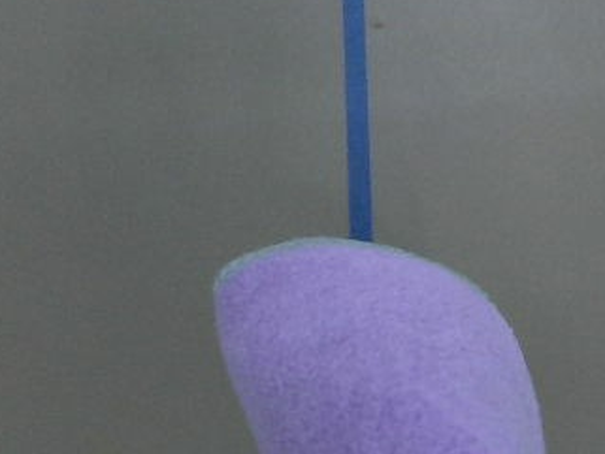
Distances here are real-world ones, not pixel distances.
Question: Please compute the straight-line distance between the spot at pixel column 483, row 4 and the spot at pixel column 398, row 76.
Answer: 5.4 cm

Question: In three-dimensional space, how far apart are the spot at pixel column 553, row 121 and the spot at pixel column 502, row 147?
Answer: 2.7 cm

Question: Report the depth value at the spot at pixel column 483, row 4.
Answer: 39.7 cm

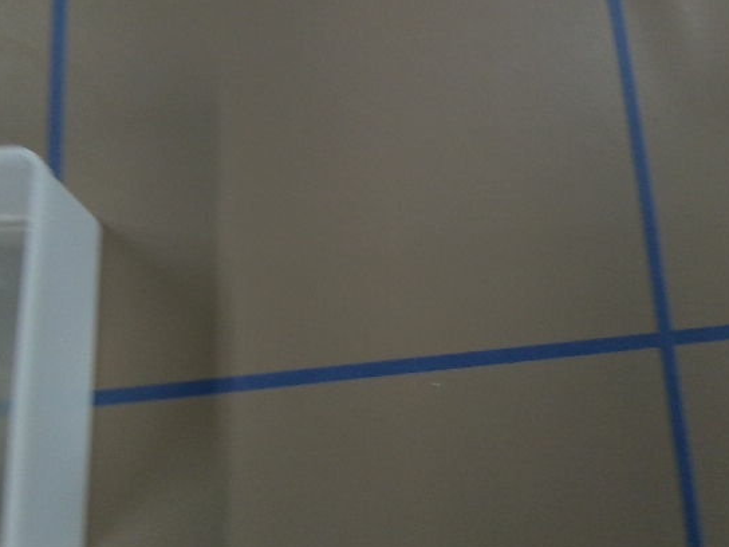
Question: Please compute the straight-line distance between the spot at pixel column 402, row 15 and the spot at pixel column 19, row 267.
Answer: 29.2 cm

Question: In three-dimensional space, how far apart are the spot at pixel column 267, row 390 and the spot at pixel column 365, row 187?
Answer: 14.2 cm

Question: Report the depth value at the spot at pixel column 402, row 15.
Answer: 42.0 cm

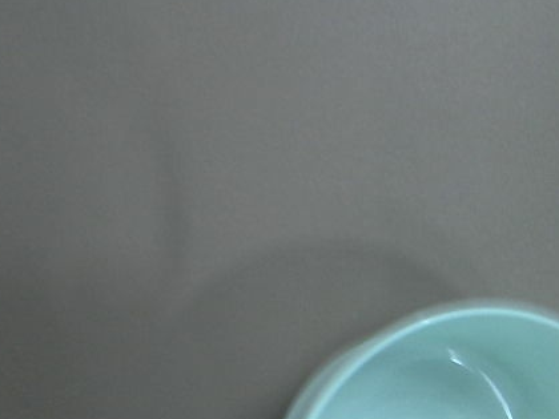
Question: Please compute the straight-line distance between the spot at pixel column 378, row 131 and the spot at pixel column 88, row 193.
Answer: 10.0 cm

Question: In three-dimensional space, how far apart are the spot at pixel column 346, row 212 and the spot at pixel column 313, row 19?
Answer: 6.6 cm

Question: Report the depth value at the spot at pixel column 378, row 131.
Answer: 21.5 cm

